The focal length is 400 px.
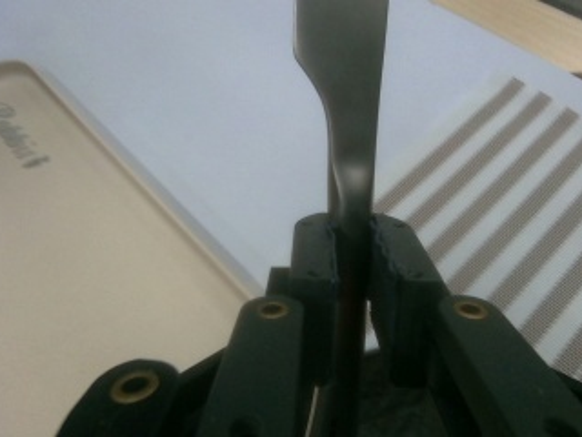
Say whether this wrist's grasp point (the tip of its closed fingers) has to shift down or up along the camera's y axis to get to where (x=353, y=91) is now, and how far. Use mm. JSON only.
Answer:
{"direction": "up", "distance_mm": 32}

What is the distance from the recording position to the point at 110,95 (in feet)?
1.142

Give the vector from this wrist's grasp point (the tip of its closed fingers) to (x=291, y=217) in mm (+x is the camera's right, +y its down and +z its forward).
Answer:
(-14, -7, 157)

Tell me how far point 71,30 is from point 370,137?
42.7cm

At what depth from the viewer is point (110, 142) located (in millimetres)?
309

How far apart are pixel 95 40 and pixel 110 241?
22.8cm

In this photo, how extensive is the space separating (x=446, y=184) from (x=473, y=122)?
0.062m

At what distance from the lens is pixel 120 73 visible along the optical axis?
0.360m

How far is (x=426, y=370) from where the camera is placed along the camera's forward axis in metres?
0.070

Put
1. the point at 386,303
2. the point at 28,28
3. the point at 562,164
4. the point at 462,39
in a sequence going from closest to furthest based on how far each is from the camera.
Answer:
the point at 386,303 < the point at 562,164 < the point at 462,39 < the point at 28,28

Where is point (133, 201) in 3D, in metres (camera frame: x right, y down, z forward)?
(-0.110, -0.012, 0.285)

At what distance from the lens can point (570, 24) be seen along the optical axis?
0.341 meters

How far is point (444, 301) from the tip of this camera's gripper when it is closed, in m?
0.047

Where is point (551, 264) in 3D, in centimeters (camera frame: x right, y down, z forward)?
(15.9, 2.8, 23.1)

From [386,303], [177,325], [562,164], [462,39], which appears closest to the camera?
[386,303]

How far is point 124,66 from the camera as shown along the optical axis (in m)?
0.364

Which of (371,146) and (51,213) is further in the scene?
(51,213)

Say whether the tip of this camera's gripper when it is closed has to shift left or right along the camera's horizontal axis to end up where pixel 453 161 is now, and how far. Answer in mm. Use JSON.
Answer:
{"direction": "right", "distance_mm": 101}

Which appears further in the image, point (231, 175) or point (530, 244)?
point (231, 175)

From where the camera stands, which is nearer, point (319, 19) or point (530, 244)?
point (319, 19)

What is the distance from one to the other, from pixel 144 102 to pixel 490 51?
29.5 cm

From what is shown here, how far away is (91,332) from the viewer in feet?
0.794

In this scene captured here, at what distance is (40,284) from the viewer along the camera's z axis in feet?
0.859

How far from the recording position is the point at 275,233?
26.4 cm

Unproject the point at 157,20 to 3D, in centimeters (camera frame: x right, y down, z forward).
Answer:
(-13.0, -19.3, 39.2)

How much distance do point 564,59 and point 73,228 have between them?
407 millimetres

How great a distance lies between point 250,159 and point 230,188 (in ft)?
0.093
